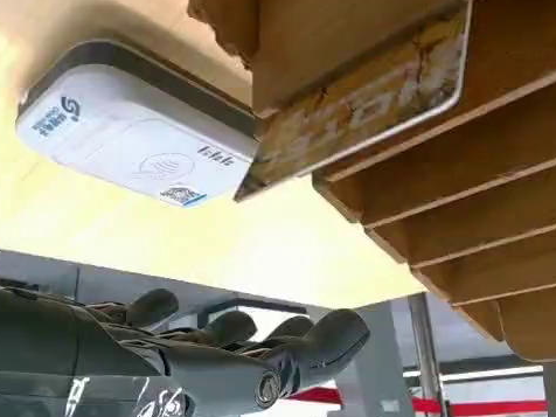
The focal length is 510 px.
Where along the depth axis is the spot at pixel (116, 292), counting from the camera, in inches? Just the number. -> 138.3
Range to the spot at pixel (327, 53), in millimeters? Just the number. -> 126
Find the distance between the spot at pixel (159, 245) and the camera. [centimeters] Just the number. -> 46.9
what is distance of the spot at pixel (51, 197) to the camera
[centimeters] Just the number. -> 36.2
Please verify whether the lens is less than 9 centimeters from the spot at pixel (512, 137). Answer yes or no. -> No.
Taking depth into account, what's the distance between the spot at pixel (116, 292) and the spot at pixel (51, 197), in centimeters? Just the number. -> 335.8
